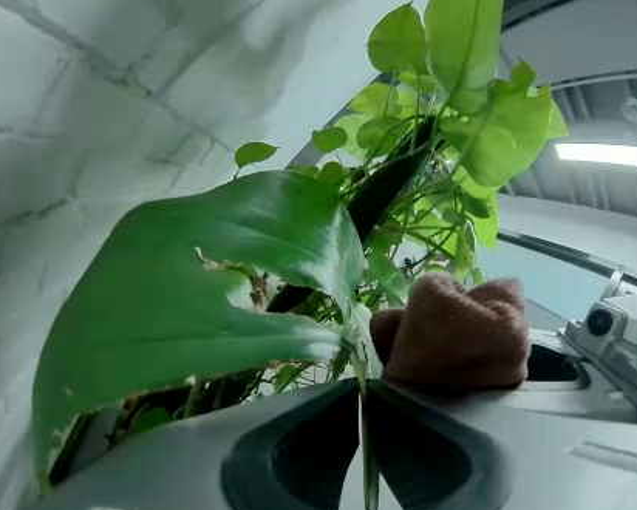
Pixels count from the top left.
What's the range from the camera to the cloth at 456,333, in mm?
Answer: 66
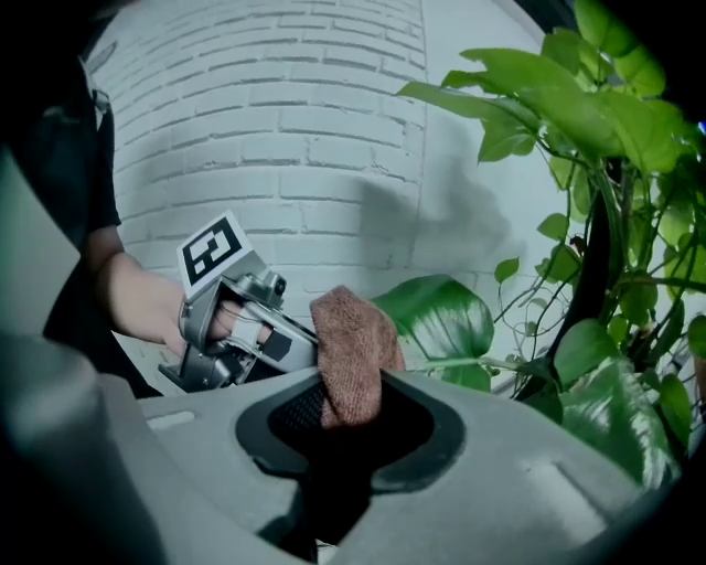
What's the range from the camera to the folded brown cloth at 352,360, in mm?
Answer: 82
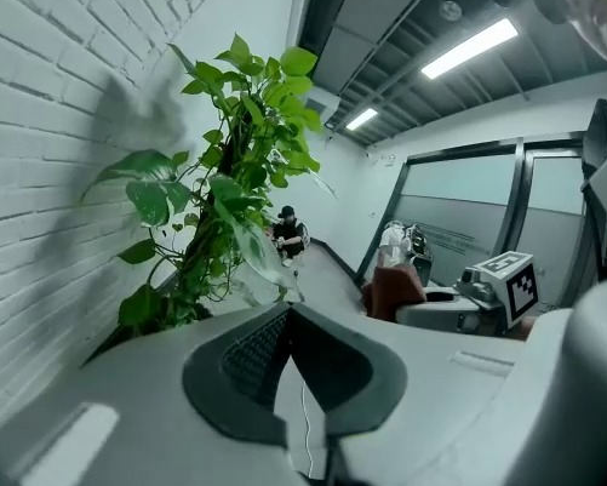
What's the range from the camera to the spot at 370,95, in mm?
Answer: 2479
